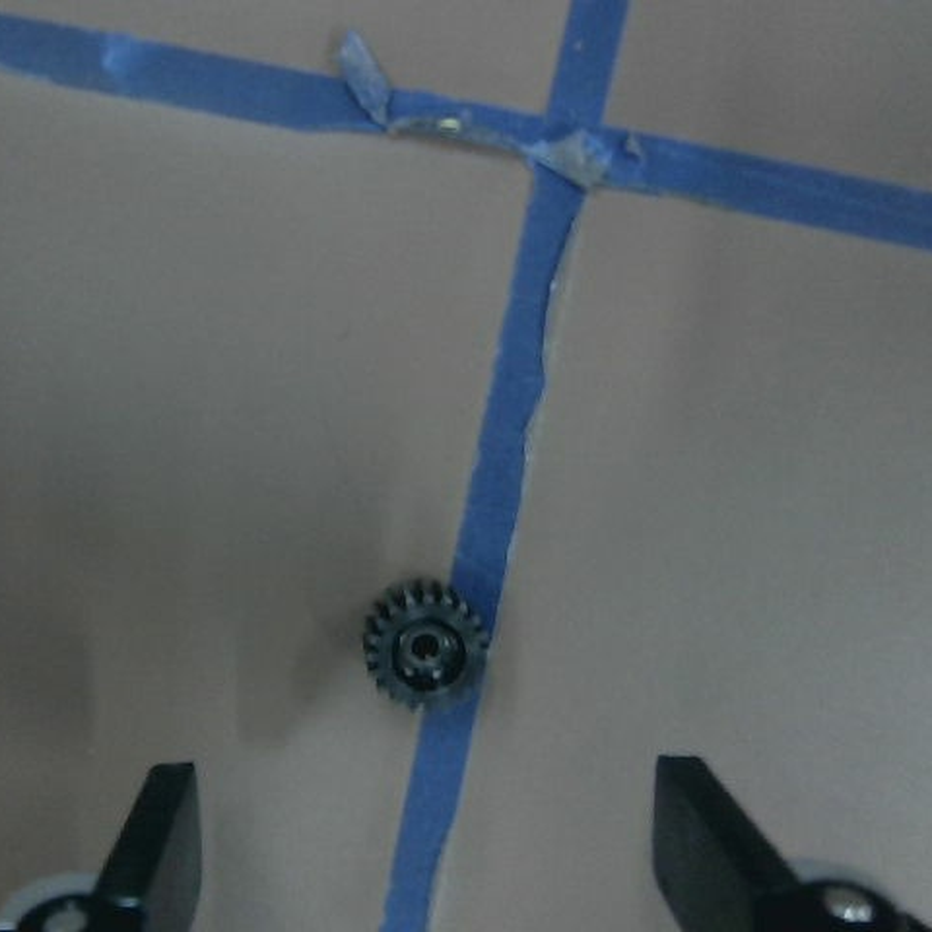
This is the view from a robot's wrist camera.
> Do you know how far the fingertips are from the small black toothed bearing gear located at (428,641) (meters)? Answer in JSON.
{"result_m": 0.027}
